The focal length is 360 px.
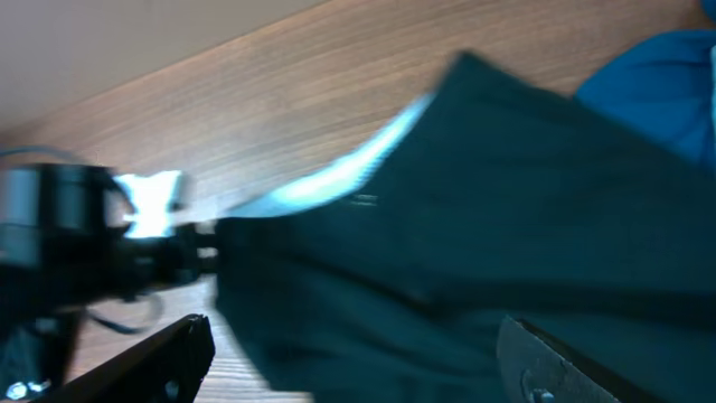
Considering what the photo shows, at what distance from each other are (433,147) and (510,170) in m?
0.088

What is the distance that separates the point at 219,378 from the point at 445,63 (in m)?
0.481

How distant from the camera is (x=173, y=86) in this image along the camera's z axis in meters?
0.635

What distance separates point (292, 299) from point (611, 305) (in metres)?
0.317

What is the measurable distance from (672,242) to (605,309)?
82 mm

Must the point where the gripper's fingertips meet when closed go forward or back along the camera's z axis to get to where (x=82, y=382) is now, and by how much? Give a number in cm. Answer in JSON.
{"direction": "back", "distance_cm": 3.6}

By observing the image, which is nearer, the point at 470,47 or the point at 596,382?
the point at 596,382

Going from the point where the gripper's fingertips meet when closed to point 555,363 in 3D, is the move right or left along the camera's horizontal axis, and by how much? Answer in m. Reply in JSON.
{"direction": "right", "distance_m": 0.039}

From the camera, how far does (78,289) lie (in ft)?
0.925

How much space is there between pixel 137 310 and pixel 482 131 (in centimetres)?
52.6

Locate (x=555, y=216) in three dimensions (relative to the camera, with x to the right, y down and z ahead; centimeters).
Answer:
(19.9, 1.6, 35.8)

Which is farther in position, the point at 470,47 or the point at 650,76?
the point at 470,47

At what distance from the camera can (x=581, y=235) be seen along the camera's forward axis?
346 mm

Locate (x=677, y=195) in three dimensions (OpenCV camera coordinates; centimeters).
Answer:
(29.0, -0.4, 32.3)

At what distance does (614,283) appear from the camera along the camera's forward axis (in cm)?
32.4

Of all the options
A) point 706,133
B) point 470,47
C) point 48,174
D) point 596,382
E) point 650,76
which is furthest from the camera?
point 470,47

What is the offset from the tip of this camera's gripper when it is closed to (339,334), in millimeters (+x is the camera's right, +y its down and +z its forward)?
(-16, 110, 298)

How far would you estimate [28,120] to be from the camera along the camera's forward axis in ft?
2.533

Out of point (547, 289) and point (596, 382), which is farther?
point (547, 289)

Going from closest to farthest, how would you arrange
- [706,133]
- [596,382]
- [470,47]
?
[596,382] → [706,133] → [470,47]

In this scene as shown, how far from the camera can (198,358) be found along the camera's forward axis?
0.089m

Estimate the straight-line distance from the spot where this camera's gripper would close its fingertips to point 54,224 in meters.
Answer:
0.289

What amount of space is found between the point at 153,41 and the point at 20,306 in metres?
0.500

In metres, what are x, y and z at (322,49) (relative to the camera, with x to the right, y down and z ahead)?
(-0.047, -0.222, 0.535)

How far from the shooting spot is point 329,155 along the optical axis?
1.568 ft

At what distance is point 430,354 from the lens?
359 mm

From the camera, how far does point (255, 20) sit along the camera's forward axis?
579 mm
